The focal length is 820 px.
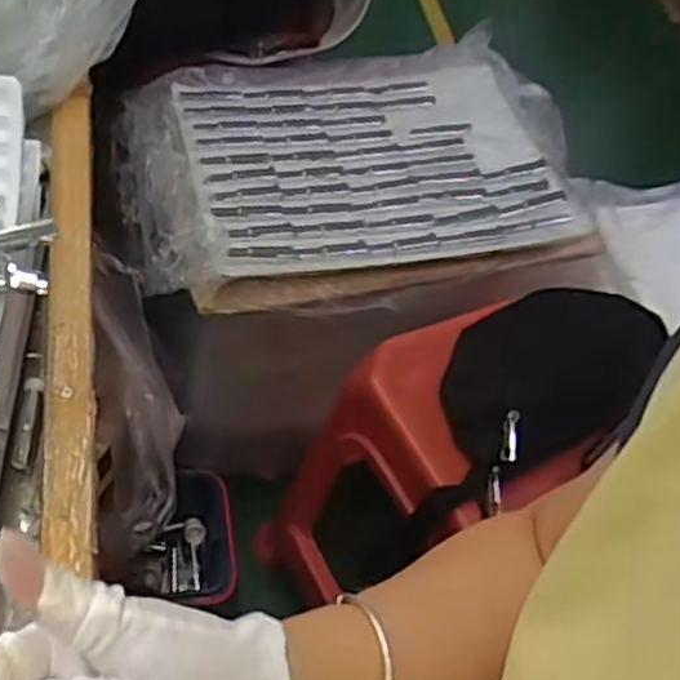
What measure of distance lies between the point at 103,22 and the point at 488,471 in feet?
1.68

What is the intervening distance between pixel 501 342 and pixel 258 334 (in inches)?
12.68

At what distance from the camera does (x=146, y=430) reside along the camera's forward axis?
31.53 inches

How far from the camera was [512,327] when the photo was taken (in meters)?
0.83

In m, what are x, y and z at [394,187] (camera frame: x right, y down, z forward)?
(0.061, -0.176, 0.986)

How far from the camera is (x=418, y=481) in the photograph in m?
0.76

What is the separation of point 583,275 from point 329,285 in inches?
12.19

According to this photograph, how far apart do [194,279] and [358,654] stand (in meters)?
0.59

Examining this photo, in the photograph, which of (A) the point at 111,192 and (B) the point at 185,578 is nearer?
(A) the point at 111,192

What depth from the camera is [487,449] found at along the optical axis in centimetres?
74.1

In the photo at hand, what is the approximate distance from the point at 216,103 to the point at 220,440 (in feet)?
1.42

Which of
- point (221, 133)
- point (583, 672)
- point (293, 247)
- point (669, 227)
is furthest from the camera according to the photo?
point (669, 227)

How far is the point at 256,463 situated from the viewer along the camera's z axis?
115.7 cm

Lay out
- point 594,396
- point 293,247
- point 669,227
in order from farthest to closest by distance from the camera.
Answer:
point 669,227
point 293,247
point 594,396

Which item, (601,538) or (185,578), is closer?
(601,538)

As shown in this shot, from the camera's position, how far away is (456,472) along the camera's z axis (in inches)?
29.05

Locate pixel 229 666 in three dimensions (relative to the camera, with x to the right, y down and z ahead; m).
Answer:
(-0.040, 0.118, 0.288)

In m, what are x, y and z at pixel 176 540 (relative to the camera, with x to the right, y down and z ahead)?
(-0.240, 0.293, 1.171)

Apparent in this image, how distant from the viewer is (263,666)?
0.966 feet

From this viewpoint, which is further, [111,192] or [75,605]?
[111,192]

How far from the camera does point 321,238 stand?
91.5 cm

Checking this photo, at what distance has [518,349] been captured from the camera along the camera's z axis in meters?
0.81

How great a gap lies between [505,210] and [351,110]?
242mm
